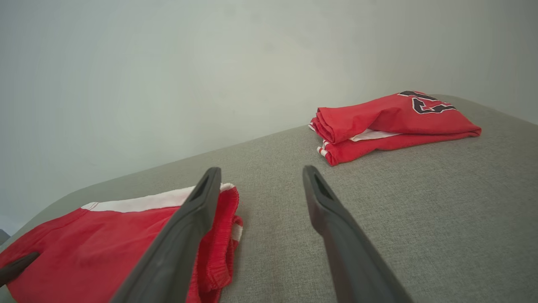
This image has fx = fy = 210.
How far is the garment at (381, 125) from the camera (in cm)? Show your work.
Physical size ≈ 18.5 cm
Endpoints: (322, 137), (457, 110)
Size in the image = √((457 − 322)² + (137 − 110)²) = 138 px
Depth = focal length × physical size / size in the image = 210 × 18.5 / 138 = 28.2 cm
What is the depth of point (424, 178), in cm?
21.5
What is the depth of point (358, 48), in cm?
48.9
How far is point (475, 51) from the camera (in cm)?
48.0
